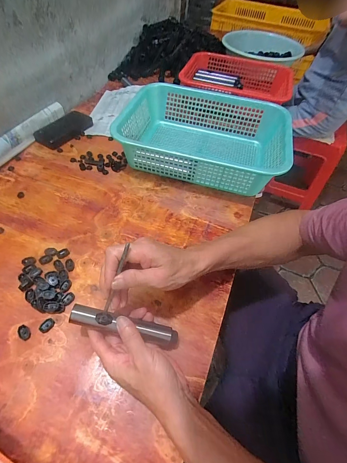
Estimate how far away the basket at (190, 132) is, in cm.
59.4
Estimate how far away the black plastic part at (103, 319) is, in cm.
32.4
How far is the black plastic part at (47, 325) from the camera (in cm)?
36.5
